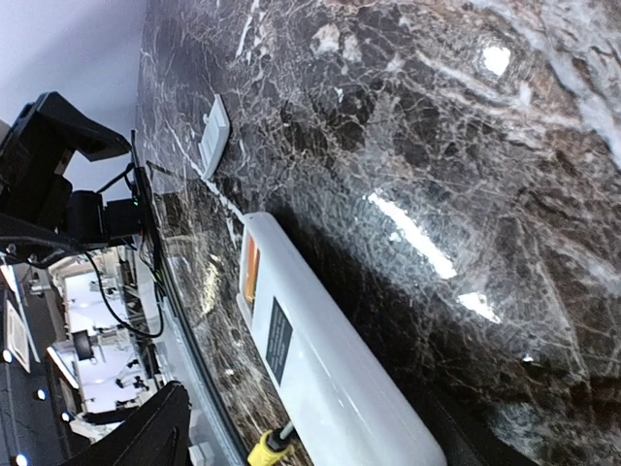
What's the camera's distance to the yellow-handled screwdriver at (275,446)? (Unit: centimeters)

17.4

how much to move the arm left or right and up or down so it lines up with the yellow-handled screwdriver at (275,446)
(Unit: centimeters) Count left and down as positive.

+1.6, +10.4

